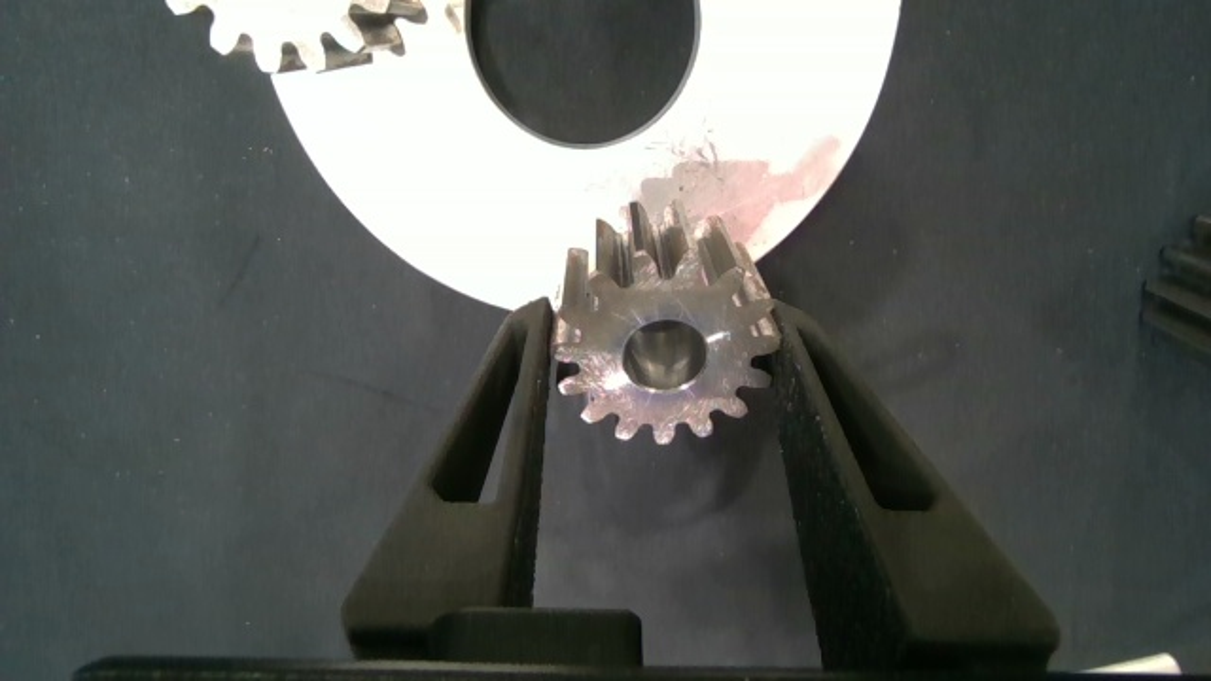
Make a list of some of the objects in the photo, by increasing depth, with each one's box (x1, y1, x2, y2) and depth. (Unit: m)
black plastic part: [774, 305, 1060, 672], 0.069 m
black plastic part: [342, 299, 553, 658], 0.070 m
white object: [274, 0, 899, 308], 0.143 m
black plastic part: [1141, 216, 1211, 356], 0.170 m

